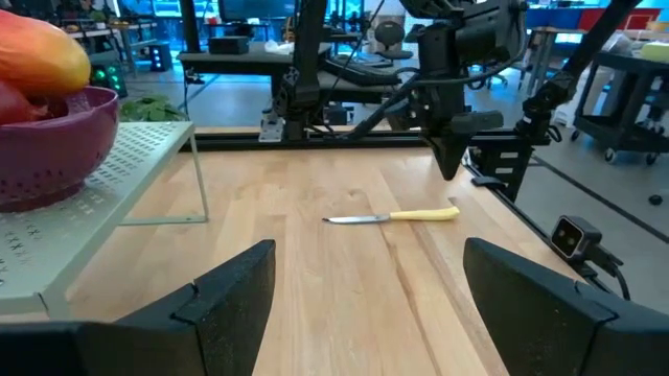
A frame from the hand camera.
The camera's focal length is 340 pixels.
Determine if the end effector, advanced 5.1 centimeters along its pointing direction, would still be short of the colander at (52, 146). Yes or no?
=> yes
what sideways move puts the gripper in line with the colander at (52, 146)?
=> left: 19 centimeters
